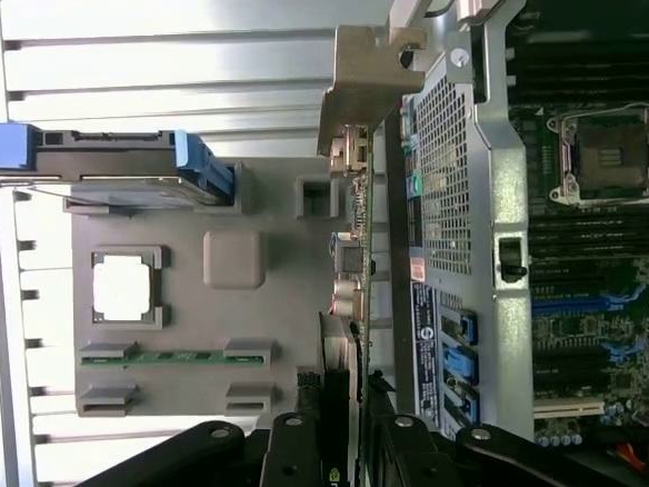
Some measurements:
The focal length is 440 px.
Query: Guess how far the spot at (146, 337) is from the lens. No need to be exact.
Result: around 0.35 m
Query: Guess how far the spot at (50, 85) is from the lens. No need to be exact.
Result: around 0.35 m
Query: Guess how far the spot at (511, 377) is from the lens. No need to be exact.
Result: around 0.20 m
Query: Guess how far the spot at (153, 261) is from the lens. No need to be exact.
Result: around 0.34 m
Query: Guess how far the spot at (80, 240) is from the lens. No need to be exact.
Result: around 0.35 m
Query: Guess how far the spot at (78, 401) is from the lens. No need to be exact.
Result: around 0.33 m
